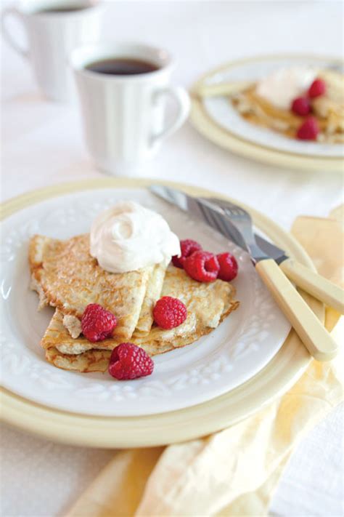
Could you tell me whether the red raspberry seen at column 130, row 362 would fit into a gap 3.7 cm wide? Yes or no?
Yes
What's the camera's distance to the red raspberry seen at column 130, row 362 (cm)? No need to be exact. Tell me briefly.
I'd say 51 cm.
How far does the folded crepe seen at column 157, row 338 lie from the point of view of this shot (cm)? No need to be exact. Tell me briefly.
It's roughly 55 cm from the lens.
